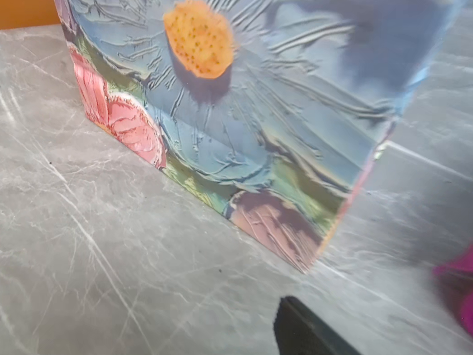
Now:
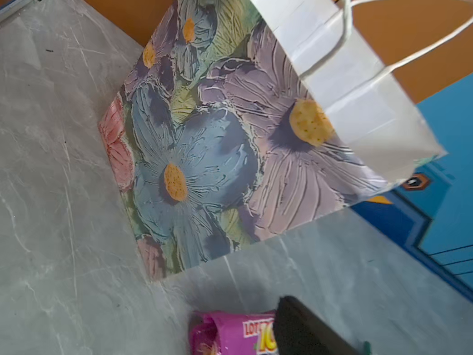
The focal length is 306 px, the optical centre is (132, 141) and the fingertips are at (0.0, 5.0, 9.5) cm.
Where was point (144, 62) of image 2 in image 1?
out of view
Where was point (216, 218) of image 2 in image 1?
out of view
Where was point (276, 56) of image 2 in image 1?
out of view
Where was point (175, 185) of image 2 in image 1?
[201, 45]
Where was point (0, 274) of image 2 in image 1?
out of view
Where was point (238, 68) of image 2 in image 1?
out of view
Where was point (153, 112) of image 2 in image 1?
out of view
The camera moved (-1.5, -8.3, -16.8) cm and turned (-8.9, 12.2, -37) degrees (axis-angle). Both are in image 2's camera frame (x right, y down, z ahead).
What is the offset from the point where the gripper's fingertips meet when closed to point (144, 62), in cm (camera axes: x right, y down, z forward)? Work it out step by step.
Same point in image 1: out of view, so can't triangulate
Estimated depth ~ 32.9 cm
Right of the camera ~ 1.3 cm
Down from the camera ~ -7.9 cm
Offset = (right, down, depth) - fingertips = (1.3, -7.9, 32.9) - (0.0, 5.0, 9.5) = (1.3, -12.9, 23.4) cm
If I closed now, would that point be between the fingertips? no
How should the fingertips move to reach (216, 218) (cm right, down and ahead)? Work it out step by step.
Same point in image 1: out of view, so can't triangulate
Estimated depth ~ 26.0 cm
Right of the camera ~ 7.1 cm
Down from the camera ~ 6.1 cm
Offset = (right, down, depth) - fingertips = (7.1, 6.1, 26.0) - (0.0, 5.0, 9.5) = (7.1, 1.1, 16.5) cm
If I closed now, would that point be between the fingertips? no
